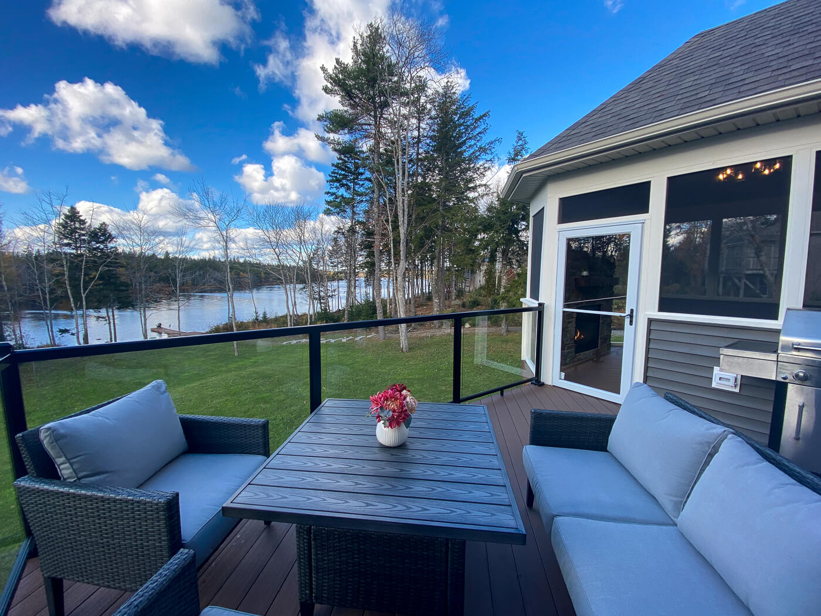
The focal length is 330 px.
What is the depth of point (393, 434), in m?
1.627
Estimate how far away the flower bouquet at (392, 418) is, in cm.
161.6
